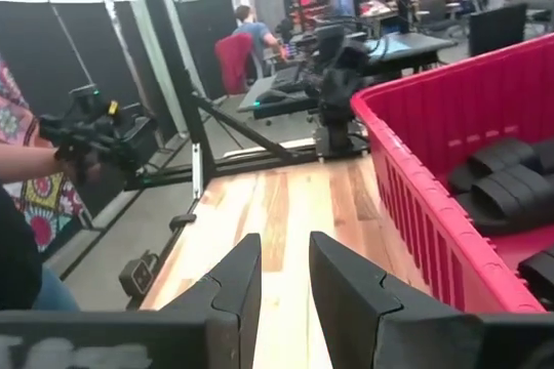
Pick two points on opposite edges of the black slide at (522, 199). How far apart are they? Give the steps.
True span ≈ 9.5 cm
Endpoints: (514, 166), (530, 229)
Span in the image = √((530 − 514)² + (229 − 166)²) = 65 px
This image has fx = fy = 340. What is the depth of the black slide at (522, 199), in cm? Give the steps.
Depth = focal length × true span / span in the image = 340 × 9.5 / 65 = 49.7 cm
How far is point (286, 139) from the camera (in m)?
1.06
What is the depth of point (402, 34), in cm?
141.3
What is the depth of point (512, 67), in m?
0.55
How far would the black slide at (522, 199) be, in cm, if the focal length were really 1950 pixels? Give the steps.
Depth = focal length × true span / span in the image = 1950 × 9.5 / 65 = 285.0 cm
